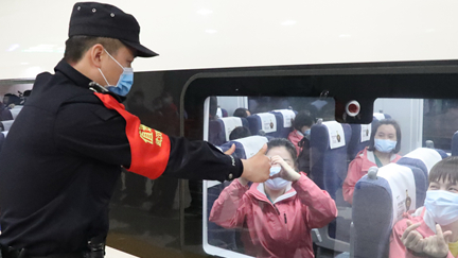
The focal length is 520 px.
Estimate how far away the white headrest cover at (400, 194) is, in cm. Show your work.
Edge pixels: (385, 165), (401, 218)
True size ≈ 17.5 cm
Size in the image = √((401 - 385)² + (218 - 165)²) = 55 px
Depth = focal length · true size / size in the image = 520 · 17.5 / 55 = 165.5 cm
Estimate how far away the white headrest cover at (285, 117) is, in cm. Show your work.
Edge pixels: (272, 111), (295, 112)
True size ≈ 7.5 cm
Size in the image = √((295 - 272)² + (112 - 111)²) = 23 px
Depth = focal length · true size / size in the image = 520 · 7.5 / 23 = 169.6 cm
